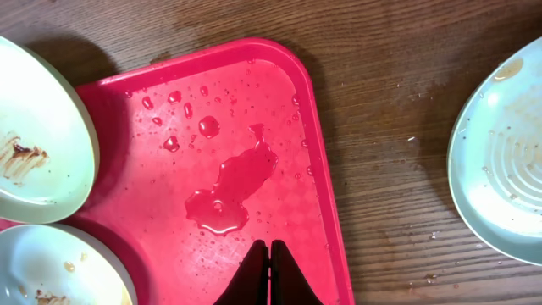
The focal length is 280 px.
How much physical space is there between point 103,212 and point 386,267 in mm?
286

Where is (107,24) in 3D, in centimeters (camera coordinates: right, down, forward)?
(-14.0, -11.0, 23.6)

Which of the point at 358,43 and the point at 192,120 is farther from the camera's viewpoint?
the point at 192,120

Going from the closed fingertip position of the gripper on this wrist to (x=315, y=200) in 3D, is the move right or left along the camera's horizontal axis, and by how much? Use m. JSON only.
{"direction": "right", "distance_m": 0.043}

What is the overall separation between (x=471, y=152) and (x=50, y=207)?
39.5 cm

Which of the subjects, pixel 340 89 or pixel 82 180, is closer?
pixel 340 89

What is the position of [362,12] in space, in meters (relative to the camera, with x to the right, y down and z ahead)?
(0.072, -0.106, 0.208)

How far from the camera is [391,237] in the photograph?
24.9cm

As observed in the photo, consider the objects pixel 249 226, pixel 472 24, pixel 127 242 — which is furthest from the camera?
pixel 127 242

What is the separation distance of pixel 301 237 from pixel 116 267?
19.1cm

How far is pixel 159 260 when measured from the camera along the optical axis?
11.31 inches

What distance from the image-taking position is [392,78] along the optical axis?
0.216 meters

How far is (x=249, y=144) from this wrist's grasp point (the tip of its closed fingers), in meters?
0.155

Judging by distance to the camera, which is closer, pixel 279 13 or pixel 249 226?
pixel 279 13

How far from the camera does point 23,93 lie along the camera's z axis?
0.806 feet

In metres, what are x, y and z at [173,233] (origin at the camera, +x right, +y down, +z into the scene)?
(-0.096, 0.083, 0.277)

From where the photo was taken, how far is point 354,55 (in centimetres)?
21.6

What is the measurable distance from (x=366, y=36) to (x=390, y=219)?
157 millimetres

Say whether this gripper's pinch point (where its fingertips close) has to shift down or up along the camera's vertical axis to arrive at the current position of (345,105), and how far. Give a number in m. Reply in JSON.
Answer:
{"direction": "up", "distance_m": 0.073}

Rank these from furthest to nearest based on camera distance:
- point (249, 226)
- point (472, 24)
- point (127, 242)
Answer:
point (127, 242), point (249, 226), point (472, 24)

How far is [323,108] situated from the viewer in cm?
22.9

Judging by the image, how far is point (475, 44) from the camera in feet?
0.666

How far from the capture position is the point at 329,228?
0.245 metres

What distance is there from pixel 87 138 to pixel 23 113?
83mm

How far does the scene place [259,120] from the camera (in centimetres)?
23.7

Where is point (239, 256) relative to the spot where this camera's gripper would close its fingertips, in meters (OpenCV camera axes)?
(-0.029, 0.070, 0.179)

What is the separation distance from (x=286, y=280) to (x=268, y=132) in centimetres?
18.0
